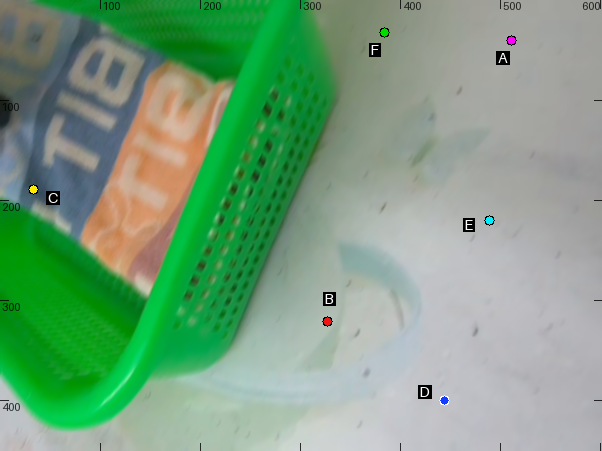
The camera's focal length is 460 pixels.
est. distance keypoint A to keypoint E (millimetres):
83
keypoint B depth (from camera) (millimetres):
245
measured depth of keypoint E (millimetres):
225
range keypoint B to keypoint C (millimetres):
221
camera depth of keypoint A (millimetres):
251
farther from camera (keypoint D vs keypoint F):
keypoint F
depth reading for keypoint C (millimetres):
302
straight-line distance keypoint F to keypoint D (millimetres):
192
